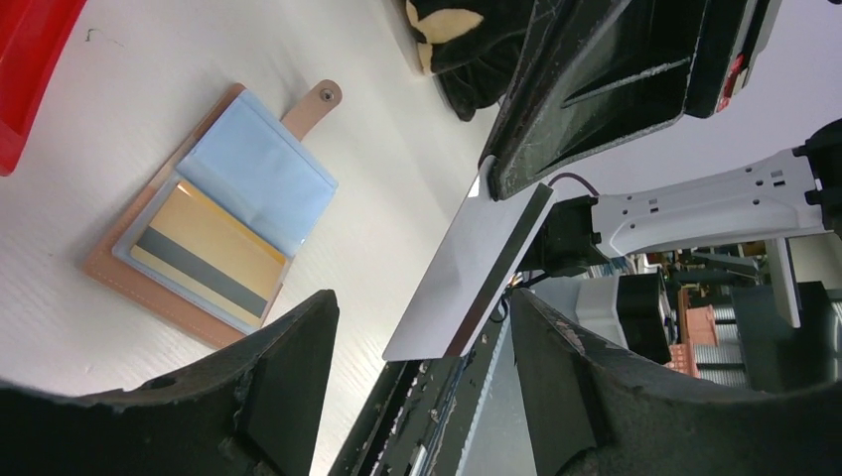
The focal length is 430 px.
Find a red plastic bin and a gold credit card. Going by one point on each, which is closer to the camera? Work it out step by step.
Red plastic bin: pixel (30, 57), depth ≈ 17.7 cm
Gold credit card: pixel (197, 245), depth ≈ 25.1 cm
Depths: 17.7 < 25.1
Answer: red plastic bin
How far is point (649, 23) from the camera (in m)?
0.147
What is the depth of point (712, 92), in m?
0.151
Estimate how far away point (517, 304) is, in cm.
13.1
